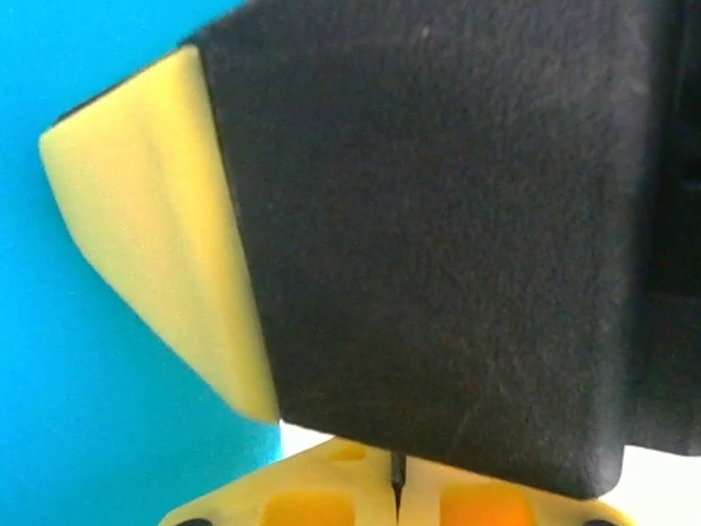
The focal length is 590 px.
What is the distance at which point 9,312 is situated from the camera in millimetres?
77

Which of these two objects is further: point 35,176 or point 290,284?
point 35,176

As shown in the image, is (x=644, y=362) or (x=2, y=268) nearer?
(x=644, y=362)

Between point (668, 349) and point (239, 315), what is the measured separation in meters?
0.04

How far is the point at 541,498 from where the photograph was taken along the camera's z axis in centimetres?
6.7

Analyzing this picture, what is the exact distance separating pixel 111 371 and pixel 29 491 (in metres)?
0.02

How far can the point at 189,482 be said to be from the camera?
0.319 ft

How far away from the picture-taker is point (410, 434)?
0.06m

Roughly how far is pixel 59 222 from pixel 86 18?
0.03m

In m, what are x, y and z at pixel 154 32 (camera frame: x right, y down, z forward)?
(-0.027, -0.032, 0.083)

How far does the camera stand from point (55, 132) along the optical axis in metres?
0.07

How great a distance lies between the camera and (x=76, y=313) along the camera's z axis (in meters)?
0.08

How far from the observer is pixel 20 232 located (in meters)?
0.08

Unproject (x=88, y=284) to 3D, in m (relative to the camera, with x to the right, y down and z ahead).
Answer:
(-0.035, 0.003, 0.083)

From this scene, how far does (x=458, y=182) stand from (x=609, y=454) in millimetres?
29

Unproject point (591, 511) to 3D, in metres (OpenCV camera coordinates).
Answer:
(0.026, 0.027, 0.063)

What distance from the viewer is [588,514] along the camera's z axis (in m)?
0.06

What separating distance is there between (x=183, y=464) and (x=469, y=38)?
8.2cm

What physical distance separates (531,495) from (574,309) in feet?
0.11

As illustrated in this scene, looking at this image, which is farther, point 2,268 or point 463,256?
point 2,268

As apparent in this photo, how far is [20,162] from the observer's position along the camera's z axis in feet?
0.25
